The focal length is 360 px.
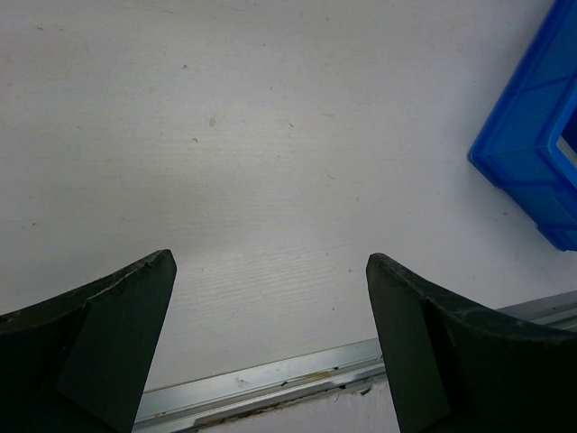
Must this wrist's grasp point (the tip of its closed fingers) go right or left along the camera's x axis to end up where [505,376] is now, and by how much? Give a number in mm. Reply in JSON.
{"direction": "right", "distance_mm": 41}

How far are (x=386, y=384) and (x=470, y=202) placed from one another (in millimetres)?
206

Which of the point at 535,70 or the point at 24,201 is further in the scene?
the point at 535,70

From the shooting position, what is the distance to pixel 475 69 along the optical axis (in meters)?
0.367

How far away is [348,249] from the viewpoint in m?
0.324

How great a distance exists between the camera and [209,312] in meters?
0.283

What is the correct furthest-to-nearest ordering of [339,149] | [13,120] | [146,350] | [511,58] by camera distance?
[511,58] > [339,149] > [13,120] > [146,350]

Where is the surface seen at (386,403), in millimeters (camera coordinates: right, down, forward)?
(102, 179, 343)

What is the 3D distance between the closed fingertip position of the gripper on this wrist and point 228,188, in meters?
0.145

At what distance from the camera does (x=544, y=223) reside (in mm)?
394

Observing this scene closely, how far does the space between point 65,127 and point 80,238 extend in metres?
0.078

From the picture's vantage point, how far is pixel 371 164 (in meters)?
0.328

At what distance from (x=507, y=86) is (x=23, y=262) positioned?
0.478m

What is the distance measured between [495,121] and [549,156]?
3.41 inches

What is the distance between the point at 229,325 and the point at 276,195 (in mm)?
114

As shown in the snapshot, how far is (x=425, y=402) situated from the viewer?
0.089 metres

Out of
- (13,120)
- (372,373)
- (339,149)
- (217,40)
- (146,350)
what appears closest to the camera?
(146,350)

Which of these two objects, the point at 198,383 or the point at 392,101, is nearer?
the point at 198,383

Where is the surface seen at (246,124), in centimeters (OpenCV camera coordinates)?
(-2.8, -7.8, 28.6)

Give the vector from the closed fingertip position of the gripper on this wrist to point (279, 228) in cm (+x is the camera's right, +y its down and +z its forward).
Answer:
(0.3, -0.9, 15.0)

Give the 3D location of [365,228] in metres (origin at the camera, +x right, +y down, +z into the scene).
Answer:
(0.078, 0.008, 0.329)

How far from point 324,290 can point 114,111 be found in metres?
0.221

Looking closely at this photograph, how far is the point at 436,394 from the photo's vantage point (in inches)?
3.21

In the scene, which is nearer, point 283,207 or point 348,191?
point 283,207

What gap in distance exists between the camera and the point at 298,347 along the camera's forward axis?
12.26 inches

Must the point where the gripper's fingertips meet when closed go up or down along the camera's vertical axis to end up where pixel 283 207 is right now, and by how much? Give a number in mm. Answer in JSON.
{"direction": "up", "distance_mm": 28}

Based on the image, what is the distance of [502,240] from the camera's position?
1.281ft
